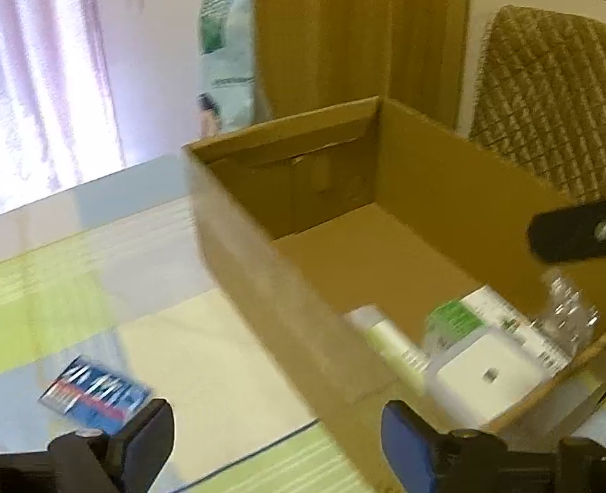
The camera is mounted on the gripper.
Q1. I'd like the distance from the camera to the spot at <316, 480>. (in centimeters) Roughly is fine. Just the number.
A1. 31

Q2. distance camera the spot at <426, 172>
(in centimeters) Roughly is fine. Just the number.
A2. 48

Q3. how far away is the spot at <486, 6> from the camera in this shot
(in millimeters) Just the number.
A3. 843

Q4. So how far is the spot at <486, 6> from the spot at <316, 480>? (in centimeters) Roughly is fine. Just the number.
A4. 87

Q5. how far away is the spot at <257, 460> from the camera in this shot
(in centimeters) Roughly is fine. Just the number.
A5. 33

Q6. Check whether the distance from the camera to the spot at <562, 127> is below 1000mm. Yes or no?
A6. Yes.

